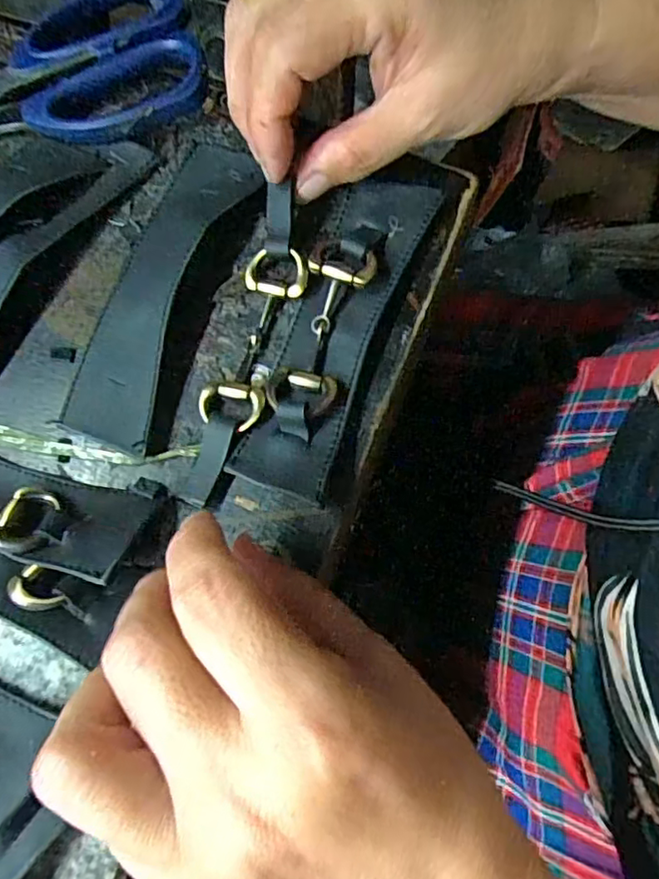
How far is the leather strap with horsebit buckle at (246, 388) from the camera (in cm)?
22.2
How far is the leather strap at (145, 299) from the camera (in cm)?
22.9
